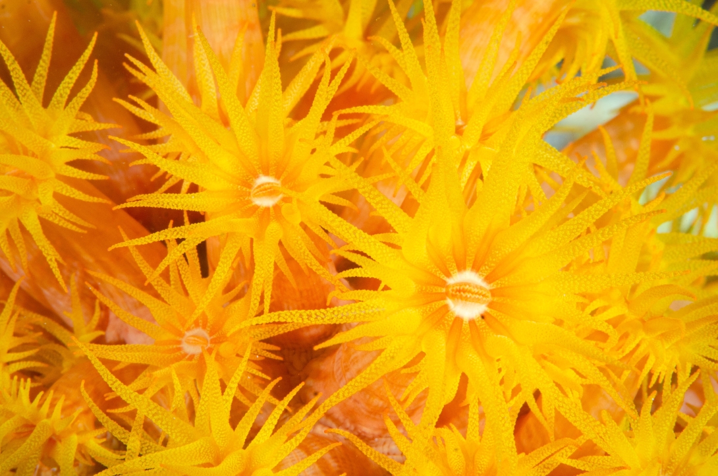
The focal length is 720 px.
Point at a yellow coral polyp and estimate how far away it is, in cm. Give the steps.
Location: (245, 165)
Edge pixels: (197, 31), (292, 279)
Apparent size = √((292 − 197)² + (279 − 31)²) = 266 px
Actual size ≈ 3.0 cm
Distance = focal length × actual size / apparent size = 720 × 3.0 / 266 = 8.1 cm
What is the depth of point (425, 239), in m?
0.08
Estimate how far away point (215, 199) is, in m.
0.08
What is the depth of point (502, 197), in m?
0.08
